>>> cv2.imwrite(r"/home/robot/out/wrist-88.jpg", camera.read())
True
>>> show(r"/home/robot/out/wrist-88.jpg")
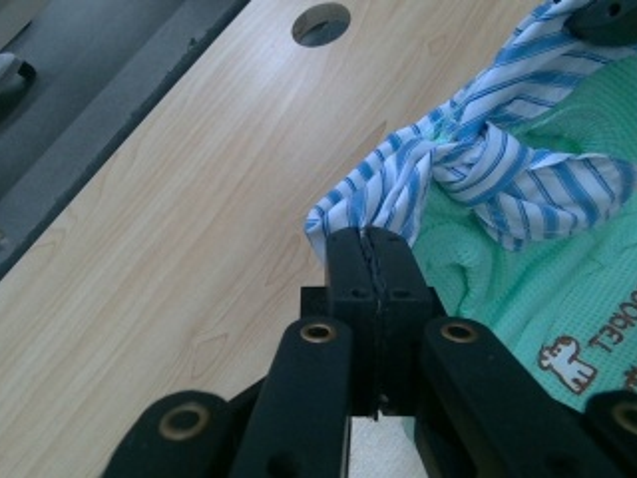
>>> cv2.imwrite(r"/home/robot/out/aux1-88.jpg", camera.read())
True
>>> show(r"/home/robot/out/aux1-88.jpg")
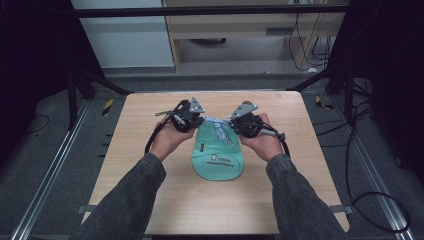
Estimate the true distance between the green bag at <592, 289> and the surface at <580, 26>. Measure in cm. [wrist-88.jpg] 14.0 cm
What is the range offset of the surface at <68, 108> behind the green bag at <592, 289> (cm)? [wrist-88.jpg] 103.1 cm
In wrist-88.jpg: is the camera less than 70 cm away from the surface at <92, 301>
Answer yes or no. Yes
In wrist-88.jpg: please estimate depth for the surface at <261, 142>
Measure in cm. 30.6 cm
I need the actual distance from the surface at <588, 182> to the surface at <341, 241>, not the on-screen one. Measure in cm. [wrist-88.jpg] 6.7 cm
